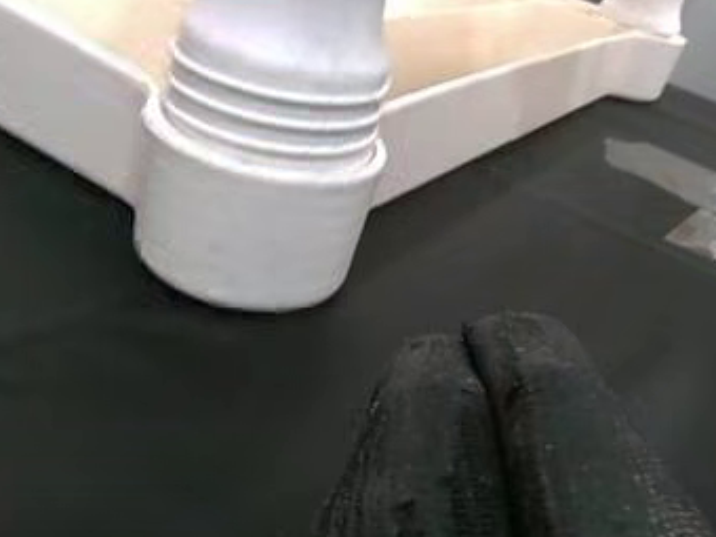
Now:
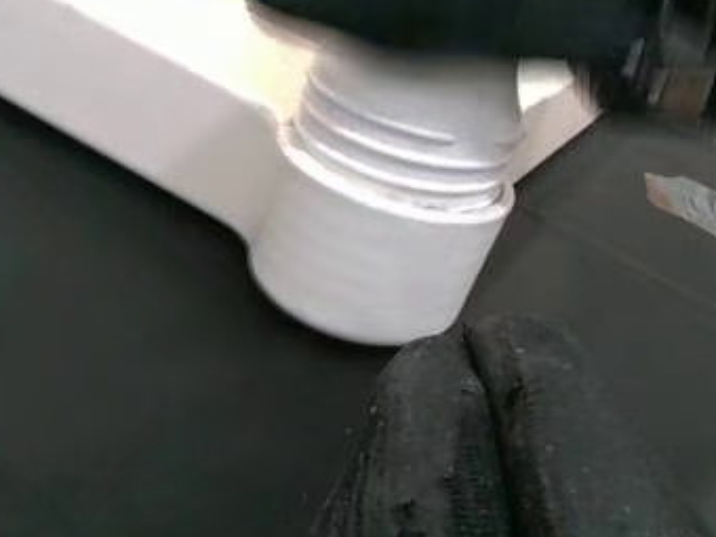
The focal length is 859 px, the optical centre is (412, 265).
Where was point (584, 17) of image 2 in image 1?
moved
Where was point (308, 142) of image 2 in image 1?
moved
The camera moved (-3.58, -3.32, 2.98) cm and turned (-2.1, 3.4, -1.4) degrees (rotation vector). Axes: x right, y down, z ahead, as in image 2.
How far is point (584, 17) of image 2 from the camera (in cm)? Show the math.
In image 1: it moved, so can't triangulate
Depth: about 14.5 cm
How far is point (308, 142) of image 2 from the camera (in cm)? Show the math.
In image 1: it moved, so can't triangulate
Depth: about 18.9 cm
